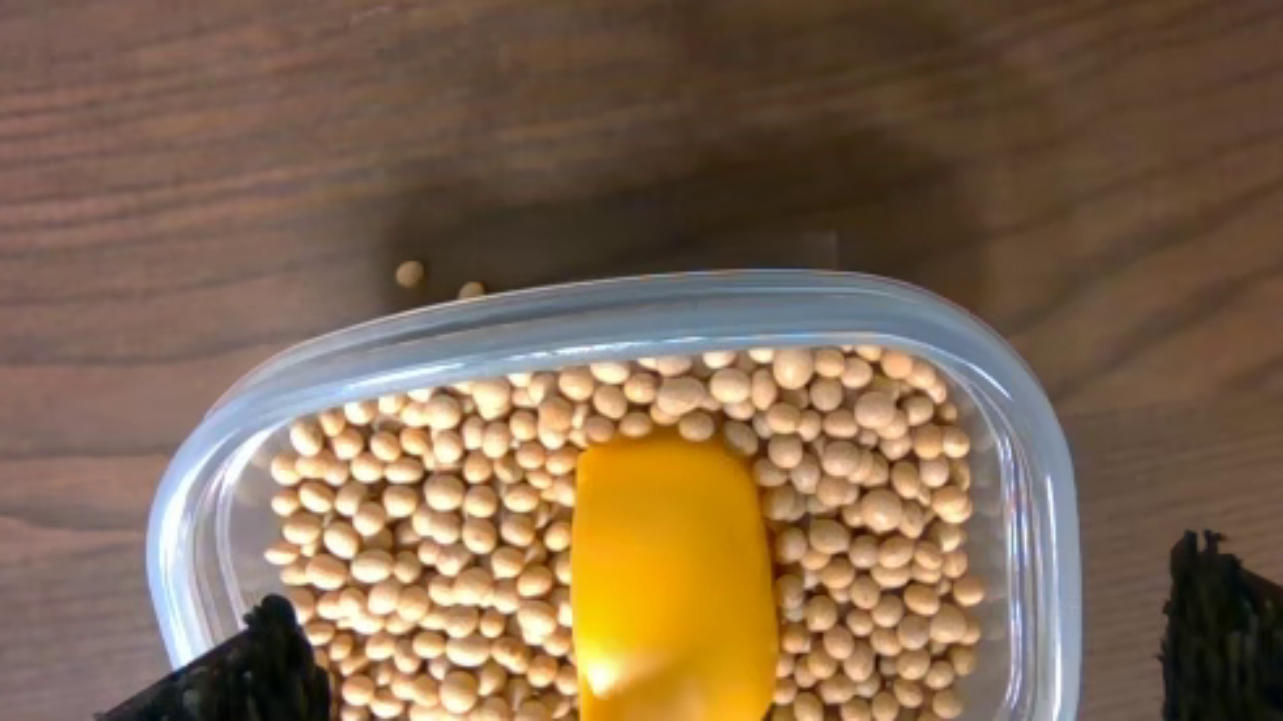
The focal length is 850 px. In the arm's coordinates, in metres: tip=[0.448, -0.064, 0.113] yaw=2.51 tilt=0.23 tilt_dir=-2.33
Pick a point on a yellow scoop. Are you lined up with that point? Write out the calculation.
Yellow scoop: at (675, 604)
Where the gripper would land: (702, 473)
Offset right in the image ≈ -0.004 m
Offset up in the image ≈ -0.022 m
Image right, in the arm's axes = (cos(yaw), sin(yaw)) = (cos(2.51), sin(2.51)) = (-0.807, 0.590)
Image up, in the arm's axes = (-sin(yaw), cos(yaw)) = (-0.590, -0.807)
Move = offset right * image right + offset up * image up = -0.004 * (-0.807, 0.590) + (-0.022) * (-0.590, -0.807) = (0.016, 0.015) m
Target = tip + move = (0.448, -0.064) + (0.016, 0.015) = (0.464, -0.049) m
Length of the move = sqrt(0.016^2 + 0.015^2) = 0.022 m
Lined up (within 0.02 m)? 0.022 >= 0.02, so no
